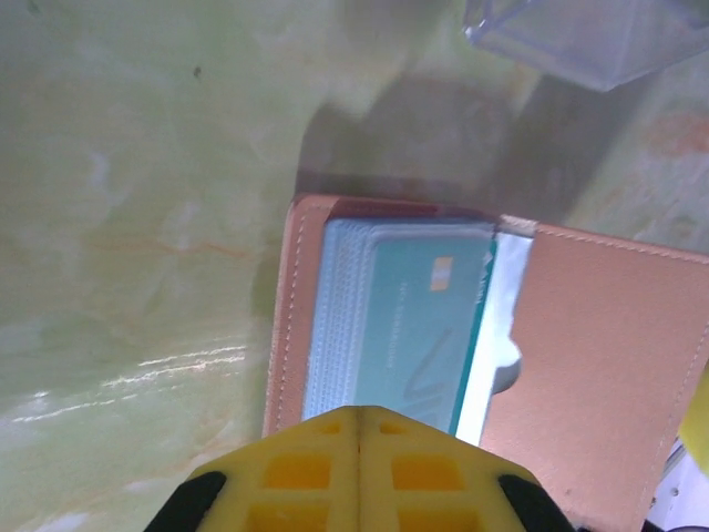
To tow the brown card holder located at (x=612, y=315) toward the nearer side edge of the picture, do you pull it left?
[a] no
[b] yes
a
Does hugging the right side of the frame give more or less clearance from the brown card holder located at (x=612, y=315) than hugging the left side?
[a] more
[b] less
b
